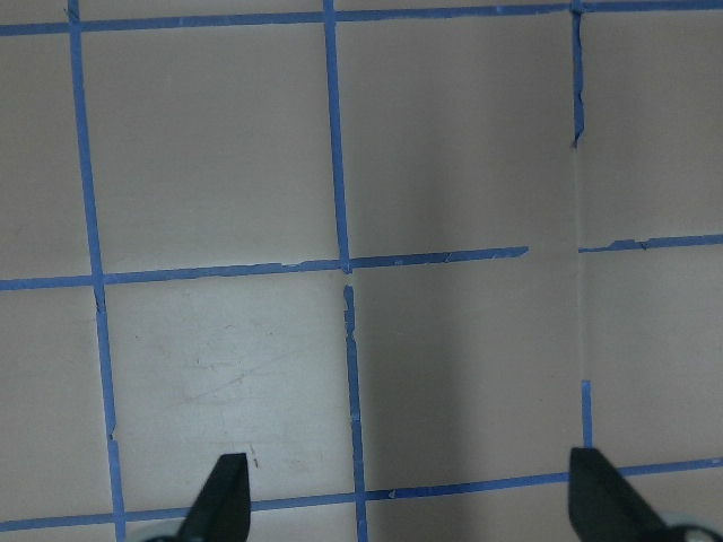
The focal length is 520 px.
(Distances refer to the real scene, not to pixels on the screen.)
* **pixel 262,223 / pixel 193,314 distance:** 11.2 cm
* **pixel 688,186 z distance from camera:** 53.7 cm
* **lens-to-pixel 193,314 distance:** 51.1 cm
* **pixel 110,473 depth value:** 51.6 cm
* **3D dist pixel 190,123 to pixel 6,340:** 27.3 cm
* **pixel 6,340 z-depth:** 50.1 cm
